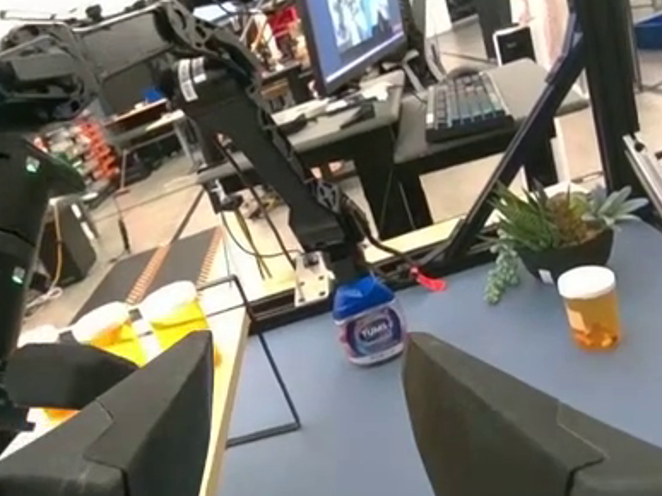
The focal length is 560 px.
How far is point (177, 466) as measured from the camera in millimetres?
73

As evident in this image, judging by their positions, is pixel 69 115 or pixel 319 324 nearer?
pixel 69 115

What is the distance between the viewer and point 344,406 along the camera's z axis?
1.877 feet

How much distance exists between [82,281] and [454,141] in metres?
3.288

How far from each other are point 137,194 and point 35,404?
4806 mm

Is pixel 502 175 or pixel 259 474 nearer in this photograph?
pixel 259 474

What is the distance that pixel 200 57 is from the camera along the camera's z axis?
1.578 ft

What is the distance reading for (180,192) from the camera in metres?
4.873

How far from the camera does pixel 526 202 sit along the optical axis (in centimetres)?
62.6

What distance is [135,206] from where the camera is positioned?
4745 mm

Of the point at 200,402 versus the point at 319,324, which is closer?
the point at 200,402

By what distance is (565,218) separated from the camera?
0.609m

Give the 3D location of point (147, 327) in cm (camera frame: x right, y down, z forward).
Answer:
(-15.8, 6.9, 46.1)

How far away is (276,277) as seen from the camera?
91.2cm

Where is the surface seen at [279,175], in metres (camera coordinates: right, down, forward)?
(-0.059, -0.081, 0.616)

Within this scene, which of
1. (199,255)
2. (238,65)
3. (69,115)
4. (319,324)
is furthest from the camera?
(199,255)

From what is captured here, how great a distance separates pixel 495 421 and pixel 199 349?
0.047 m

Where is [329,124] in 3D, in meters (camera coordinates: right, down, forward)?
(-0.008, -0.262, 1.188)

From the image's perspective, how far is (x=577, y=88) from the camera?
2.549 ft

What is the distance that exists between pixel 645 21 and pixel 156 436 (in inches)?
192.34

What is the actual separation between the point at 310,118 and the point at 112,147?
369.8 cm

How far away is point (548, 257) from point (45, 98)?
525mm

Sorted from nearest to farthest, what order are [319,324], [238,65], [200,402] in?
[200,402] < [238,65] < [319,324]
